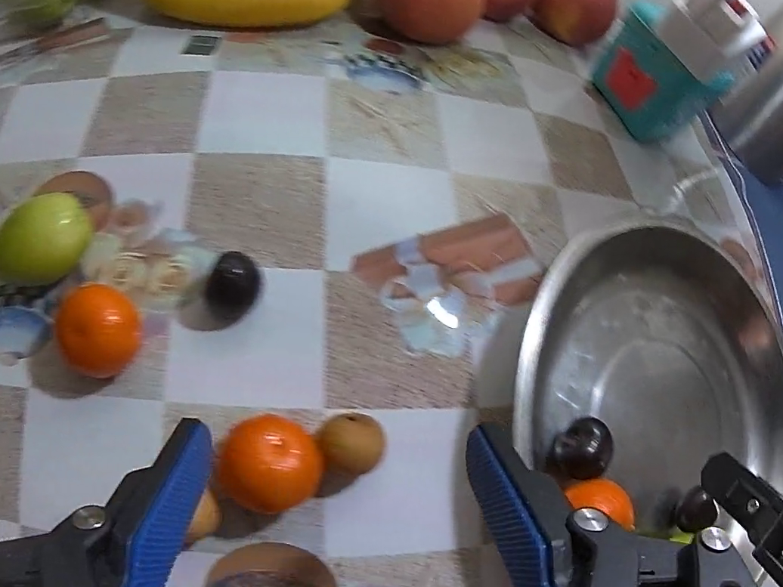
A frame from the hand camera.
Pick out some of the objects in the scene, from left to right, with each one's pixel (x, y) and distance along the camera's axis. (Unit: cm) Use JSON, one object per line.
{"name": "small brown fruit", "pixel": [205, 520], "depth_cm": 14.9}
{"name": "small brown fruit", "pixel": [354, 443], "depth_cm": 16.3}

